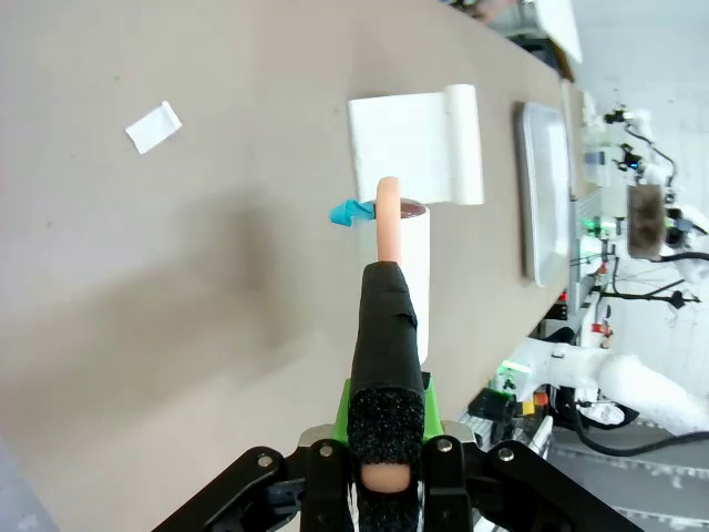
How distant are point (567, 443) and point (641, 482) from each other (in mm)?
882

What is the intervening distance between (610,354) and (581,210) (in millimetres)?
1298

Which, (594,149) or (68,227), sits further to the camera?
(594,149)

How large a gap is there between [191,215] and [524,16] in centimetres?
137.6

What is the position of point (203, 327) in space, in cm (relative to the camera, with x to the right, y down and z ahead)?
(-10.5, 3.8, 26.4)

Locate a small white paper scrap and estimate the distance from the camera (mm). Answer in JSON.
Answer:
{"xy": [153, 126], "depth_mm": 221}

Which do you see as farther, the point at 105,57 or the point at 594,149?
the point at 594,149

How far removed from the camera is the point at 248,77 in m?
0.267

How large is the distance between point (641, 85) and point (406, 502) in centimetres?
389.5

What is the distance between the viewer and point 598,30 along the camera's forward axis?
2634mm

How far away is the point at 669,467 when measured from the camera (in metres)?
2.528

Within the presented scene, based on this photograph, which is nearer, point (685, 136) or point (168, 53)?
point (168, 53)

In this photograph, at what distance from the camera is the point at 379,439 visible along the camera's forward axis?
95 millimetres

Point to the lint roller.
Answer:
[409,266]

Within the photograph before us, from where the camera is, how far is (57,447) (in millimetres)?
185

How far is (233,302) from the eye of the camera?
0.280 meters

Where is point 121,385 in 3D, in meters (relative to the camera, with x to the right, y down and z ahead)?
(-0.149, 0.072, 0.221)

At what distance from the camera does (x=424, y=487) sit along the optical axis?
0.088 metres

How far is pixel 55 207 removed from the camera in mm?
183

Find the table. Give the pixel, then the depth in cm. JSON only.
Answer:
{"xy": [165, 277], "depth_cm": 24.1}
